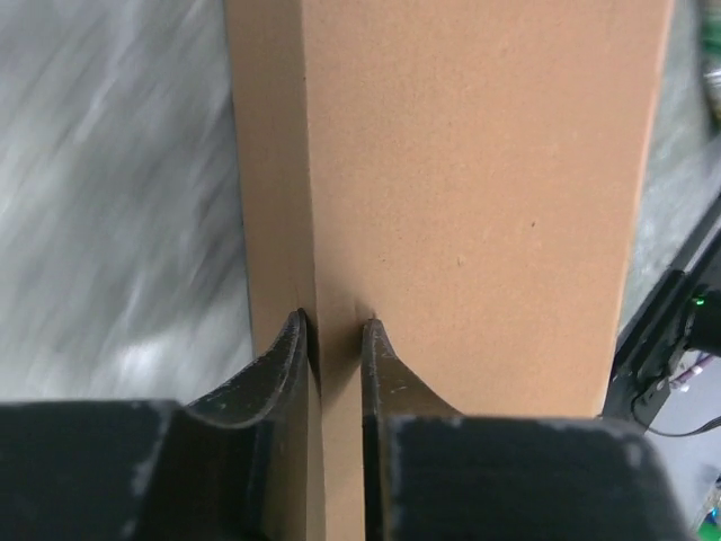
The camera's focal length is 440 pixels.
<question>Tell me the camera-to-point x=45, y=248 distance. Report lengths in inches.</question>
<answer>5.5 inches</answer>
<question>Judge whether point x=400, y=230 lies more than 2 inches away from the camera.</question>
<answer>yes</answer>
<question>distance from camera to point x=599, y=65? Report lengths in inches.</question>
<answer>6.4 inches</answer>
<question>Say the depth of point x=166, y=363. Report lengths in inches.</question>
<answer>6.7 inches</answer>
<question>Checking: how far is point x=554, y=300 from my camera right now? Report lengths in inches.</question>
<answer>7.1 inches</answer>
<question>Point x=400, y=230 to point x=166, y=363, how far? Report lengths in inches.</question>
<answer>4.2 inches</answer>
